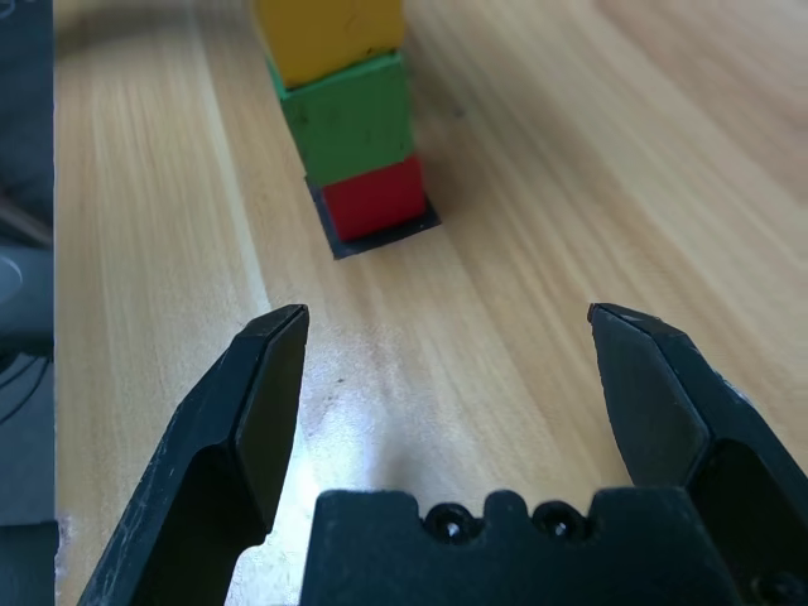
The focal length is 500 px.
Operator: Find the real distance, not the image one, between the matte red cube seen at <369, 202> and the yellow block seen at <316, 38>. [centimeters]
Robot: 6.8 centimeters
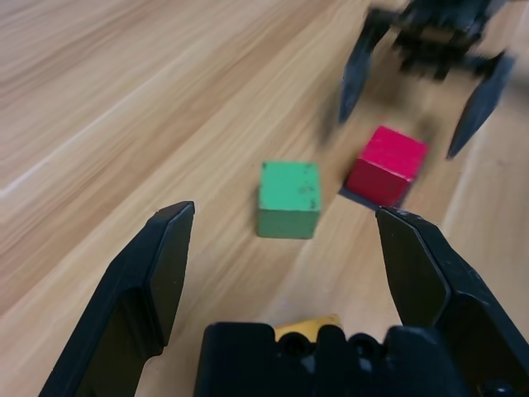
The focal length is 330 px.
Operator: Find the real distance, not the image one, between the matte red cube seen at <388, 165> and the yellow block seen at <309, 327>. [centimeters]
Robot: 12.4 centimeters
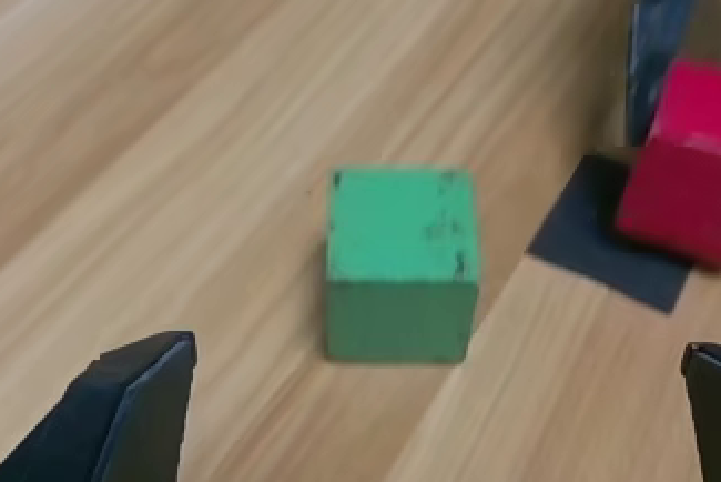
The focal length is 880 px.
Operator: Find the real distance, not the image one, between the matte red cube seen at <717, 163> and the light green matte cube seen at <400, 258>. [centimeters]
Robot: 9.3 centimeters
